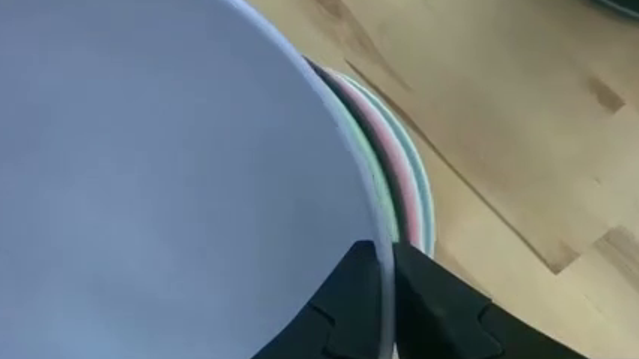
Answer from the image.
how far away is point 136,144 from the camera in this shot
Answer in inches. 5.2 inches
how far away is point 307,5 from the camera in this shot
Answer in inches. 11.5 inches
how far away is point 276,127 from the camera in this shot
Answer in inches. 4.5 inches
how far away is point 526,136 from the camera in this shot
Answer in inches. 10.1 inches
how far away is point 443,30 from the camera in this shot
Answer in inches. 10.5 inches
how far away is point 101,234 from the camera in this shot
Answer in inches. 5.5 inches
